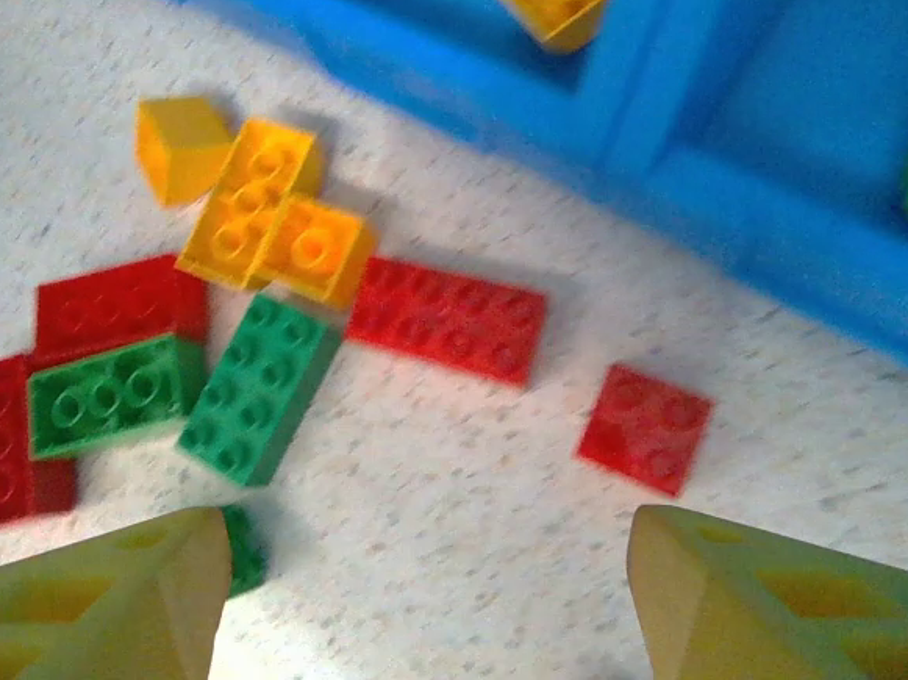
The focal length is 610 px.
Which side edge of the image is the studded green brick @ (247,551) close to, right or left?
left
If a hand at the photo's centre retreats from the yellow brick @ (185,139), does it go left or right?
right
Turned upside down, would this picture show the studded green brick @ (247,551) on the gripper's right?
yes
